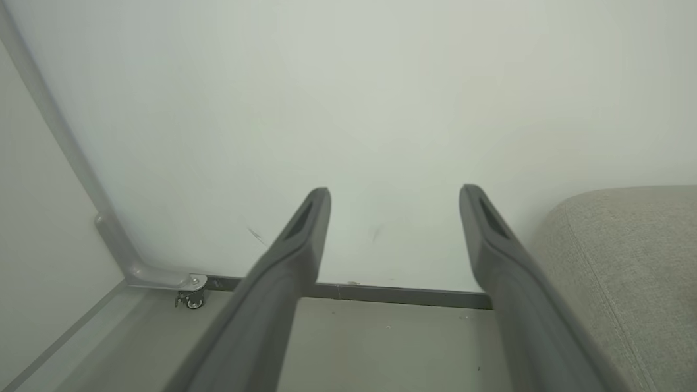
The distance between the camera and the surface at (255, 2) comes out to 455 millimetres.
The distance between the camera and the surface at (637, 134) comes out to 406 millimetres.
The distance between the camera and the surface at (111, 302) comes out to 776 millimetres.
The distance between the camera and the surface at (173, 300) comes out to 843 millimetres.
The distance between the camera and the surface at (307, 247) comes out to 85 millimetres.
